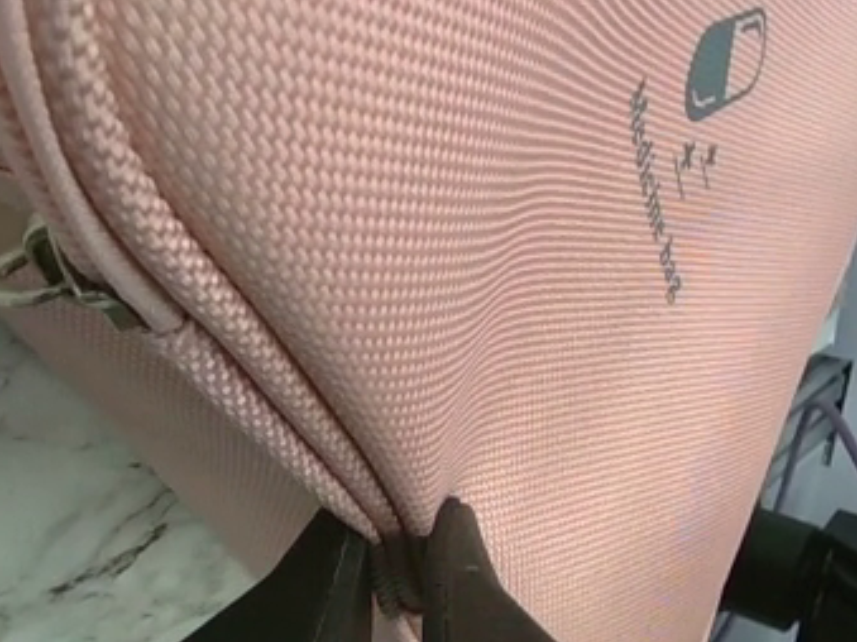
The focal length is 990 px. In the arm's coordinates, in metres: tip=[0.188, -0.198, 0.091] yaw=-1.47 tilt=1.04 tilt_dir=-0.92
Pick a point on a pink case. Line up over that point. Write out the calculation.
Pink case: pixel (408, 140)
Spot straight below the gripper: (62, 412)
Error right in the image ≈ -0.013 m (as if seen from straight overhead; perspective puts the point's pixel right of the landing spot)
Error up in the image ≈ 0.061 m
Image right, in the arm's axes = (cos(yaw), sin(yaw)) = (cos(-1.47), sin(-1.47)) = (0.101, -0.995)
Image up, in the arm's axes = (-sin(yaw), cos(yaw)) = (0.995, 0.101)
Move = error right · image right + error up · image up = -0.013 · (0.101, -0.995) + 0.061 · (0.995, 0.101) = (0.059, 0.019) m
Target = tip + move = (0.188, -0.198) + (0.059, 0.019) = (0.247, -0.179) m
Distance to move = √(0.059² + 0.019²) = 0.062 m
Already lined up (within 0.02 m)? 0.062 ≥ 0.02, so no
